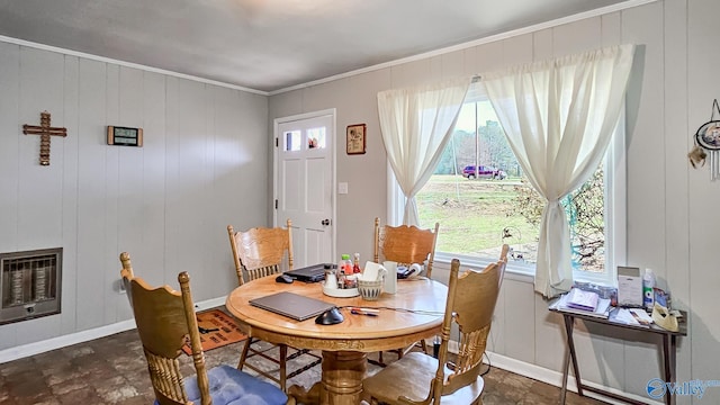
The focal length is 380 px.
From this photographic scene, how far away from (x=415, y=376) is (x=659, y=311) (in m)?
1.35

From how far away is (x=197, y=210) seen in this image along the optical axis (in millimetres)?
4125

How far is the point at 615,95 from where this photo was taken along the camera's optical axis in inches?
90.7

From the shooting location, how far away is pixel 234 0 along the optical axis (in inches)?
91.2

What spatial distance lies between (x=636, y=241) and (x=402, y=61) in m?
2.26

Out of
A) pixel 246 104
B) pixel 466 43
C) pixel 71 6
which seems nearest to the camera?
pixel 71 6

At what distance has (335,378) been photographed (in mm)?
1885

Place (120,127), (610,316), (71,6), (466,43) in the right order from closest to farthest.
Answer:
(610,316) < (71,6) < (466,43) < (120,127)

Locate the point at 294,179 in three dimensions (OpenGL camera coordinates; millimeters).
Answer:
(-767, 269, -4465)

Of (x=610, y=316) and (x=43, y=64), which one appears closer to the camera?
(x=610, y=316)

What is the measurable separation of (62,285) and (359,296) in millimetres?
2830

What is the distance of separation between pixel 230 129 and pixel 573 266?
3.66 m

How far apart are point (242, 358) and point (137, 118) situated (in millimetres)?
2587

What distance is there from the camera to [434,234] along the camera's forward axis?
2.70 meters

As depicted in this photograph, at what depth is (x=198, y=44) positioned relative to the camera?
121 inches

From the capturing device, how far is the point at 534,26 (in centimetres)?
267

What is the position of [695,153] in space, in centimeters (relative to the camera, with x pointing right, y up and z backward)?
(188, 27, -214)

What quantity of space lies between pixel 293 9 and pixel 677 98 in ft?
7.67

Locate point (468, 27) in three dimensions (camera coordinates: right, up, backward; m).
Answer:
(0.77, 1.24, -2.72)

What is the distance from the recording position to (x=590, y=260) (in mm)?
2562

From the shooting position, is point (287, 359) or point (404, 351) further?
point (404, 351)

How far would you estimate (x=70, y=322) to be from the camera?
10.8ft
